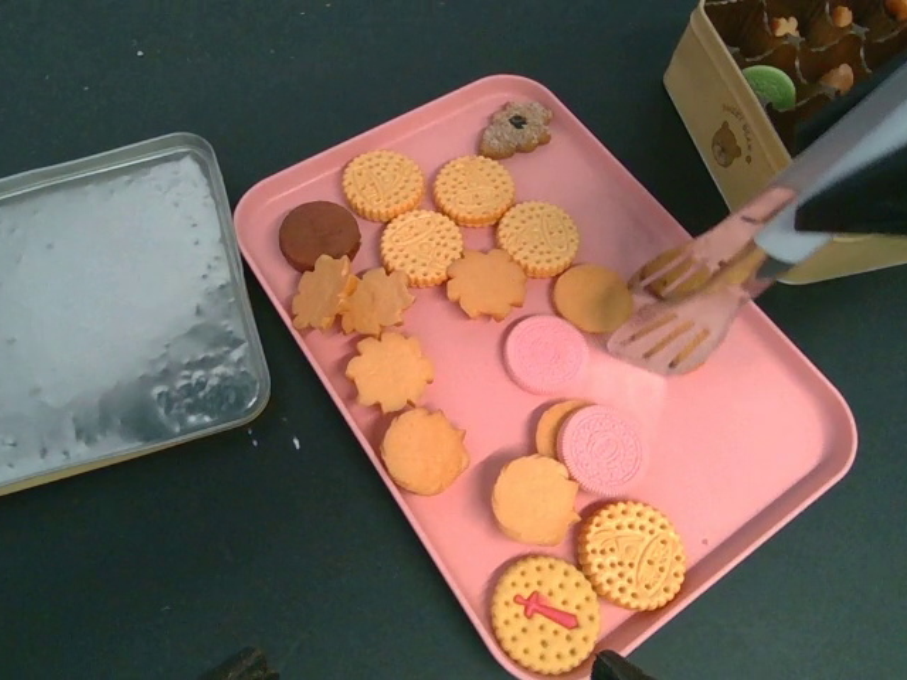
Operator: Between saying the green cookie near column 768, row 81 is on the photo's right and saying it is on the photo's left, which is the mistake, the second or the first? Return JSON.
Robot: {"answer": "the second"}
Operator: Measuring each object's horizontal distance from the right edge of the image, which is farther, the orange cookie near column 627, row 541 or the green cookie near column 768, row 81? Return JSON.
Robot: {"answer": "the orange cookie"}
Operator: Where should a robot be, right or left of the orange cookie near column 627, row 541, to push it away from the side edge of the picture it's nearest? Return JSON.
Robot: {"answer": "right"}
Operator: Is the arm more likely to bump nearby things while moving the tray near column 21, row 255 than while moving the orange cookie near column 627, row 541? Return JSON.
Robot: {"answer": "yes"}
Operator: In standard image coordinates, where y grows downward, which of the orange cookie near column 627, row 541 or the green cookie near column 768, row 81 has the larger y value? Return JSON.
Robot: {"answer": "the orange cookie"}
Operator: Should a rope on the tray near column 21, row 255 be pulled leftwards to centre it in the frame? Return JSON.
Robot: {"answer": "no"}
